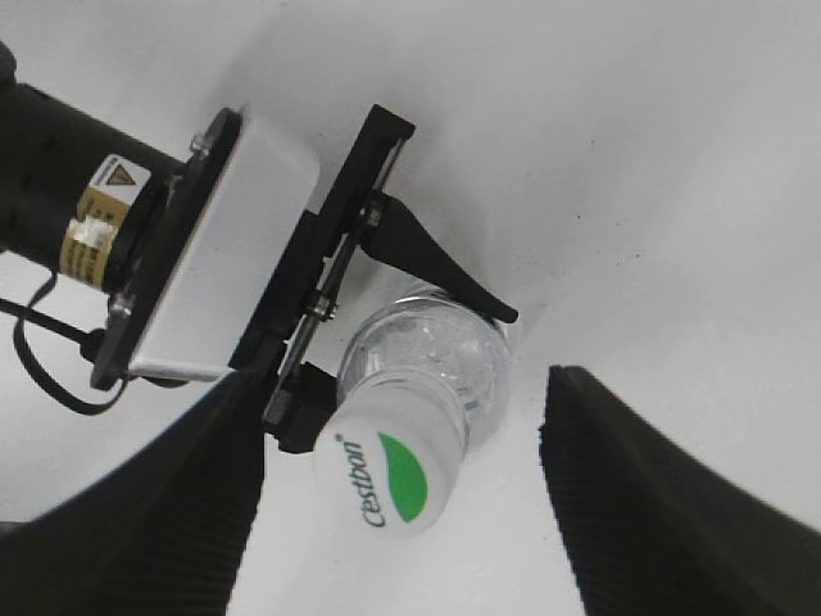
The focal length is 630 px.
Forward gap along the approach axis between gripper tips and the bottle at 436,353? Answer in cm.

6.9 cm in the pointing direction.

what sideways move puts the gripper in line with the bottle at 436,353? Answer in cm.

That's 1.0 cm to the right.

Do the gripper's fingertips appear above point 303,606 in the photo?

Yes.

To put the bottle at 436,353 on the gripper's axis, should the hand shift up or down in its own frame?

Move the gripper down.

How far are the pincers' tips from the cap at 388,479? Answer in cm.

2.3 cm.

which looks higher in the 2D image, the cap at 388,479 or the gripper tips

The gripper tips are higher in the 2D image.

